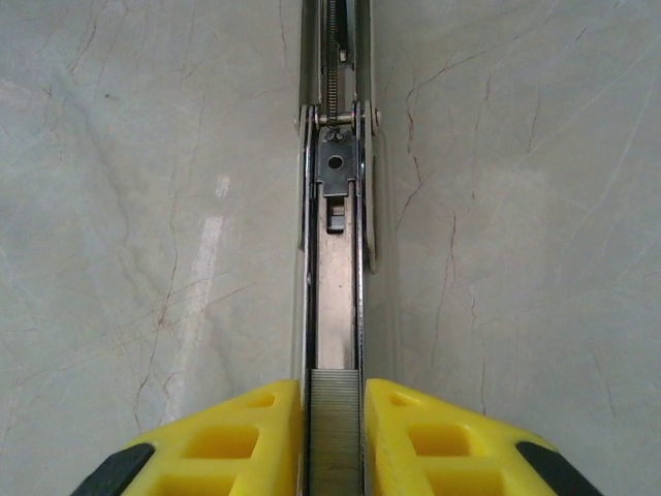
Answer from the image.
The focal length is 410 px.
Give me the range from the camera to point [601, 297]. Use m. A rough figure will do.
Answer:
0.12
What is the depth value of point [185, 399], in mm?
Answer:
137
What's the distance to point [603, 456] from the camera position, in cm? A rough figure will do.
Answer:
11
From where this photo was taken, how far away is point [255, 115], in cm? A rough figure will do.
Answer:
16
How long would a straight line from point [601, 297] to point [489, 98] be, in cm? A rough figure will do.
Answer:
7
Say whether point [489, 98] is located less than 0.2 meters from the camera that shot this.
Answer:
Yes.
